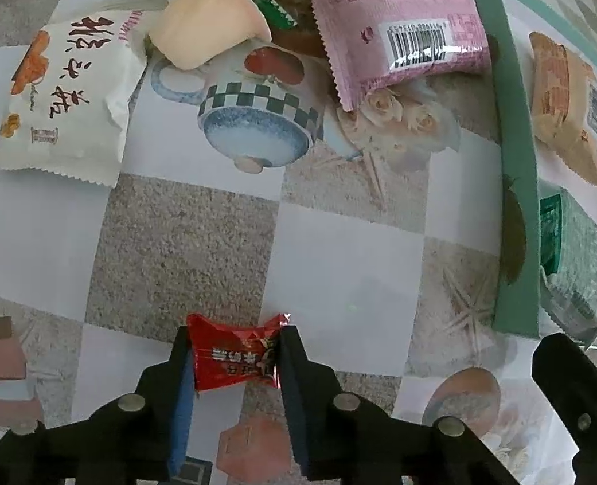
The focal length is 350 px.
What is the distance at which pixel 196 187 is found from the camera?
5.44 inches

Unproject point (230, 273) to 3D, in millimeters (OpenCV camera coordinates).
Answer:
(-27, 12, 138)

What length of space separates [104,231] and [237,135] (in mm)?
69

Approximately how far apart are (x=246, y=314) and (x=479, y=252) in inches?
4.79

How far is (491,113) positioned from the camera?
0.592ft

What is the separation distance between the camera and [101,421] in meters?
0.07

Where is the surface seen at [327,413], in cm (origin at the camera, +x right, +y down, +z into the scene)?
(0.9, 4.2, 8.1)

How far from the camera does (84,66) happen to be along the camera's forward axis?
0.12 meters

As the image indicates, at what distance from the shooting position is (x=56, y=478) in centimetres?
5.2

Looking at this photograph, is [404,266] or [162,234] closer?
[162,234]

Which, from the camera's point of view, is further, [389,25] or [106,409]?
[389,25]

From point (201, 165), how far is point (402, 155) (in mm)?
94

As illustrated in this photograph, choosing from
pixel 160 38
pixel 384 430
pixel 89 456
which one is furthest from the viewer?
pixel 160 38

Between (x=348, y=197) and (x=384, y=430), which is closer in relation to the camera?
(x=384, y=430)

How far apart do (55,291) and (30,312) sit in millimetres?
16

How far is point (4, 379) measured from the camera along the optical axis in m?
0.11

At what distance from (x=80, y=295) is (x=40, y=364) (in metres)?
0.04

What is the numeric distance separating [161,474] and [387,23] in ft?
0.61

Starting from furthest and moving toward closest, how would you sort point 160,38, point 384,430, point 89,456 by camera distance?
point 160,38, point 384,430, point 89,456

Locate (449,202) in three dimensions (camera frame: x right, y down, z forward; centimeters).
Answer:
(7.7, -2.0, 16.5)

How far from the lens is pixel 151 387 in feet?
0.27

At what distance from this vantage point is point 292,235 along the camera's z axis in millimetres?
145

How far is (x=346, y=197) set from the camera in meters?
0.15
